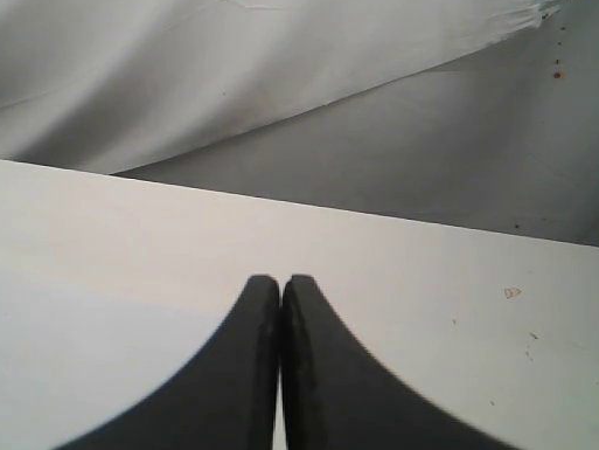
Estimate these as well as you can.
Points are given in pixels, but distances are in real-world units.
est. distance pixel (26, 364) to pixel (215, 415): 44.1 cm
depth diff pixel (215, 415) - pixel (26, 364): -38.2 cm
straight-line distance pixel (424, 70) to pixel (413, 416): 88.4 cm
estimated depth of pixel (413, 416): 6.8 cm
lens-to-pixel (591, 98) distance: 85.1 cm
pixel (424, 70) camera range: 89.3 cm
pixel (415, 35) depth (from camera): 86.7 cm
